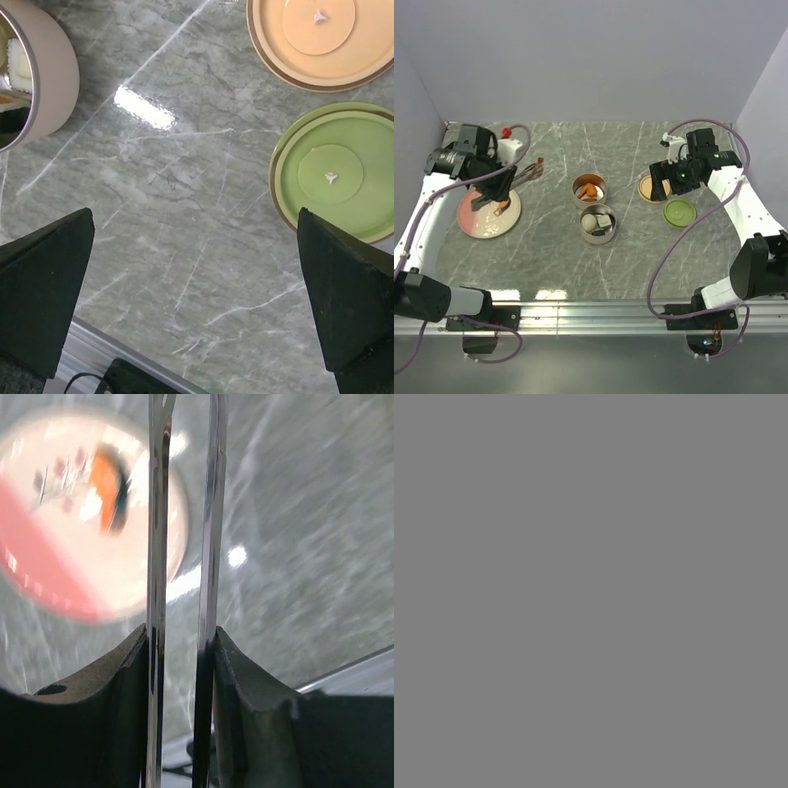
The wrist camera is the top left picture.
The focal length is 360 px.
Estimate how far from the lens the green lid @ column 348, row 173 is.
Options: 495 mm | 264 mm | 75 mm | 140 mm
264 mm

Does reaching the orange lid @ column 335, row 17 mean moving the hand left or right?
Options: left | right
right

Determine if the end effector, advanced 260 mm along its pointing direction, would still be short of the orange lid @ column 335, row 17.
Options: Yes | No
No

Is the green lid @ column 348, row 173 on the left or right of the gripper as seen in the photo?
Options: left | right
right

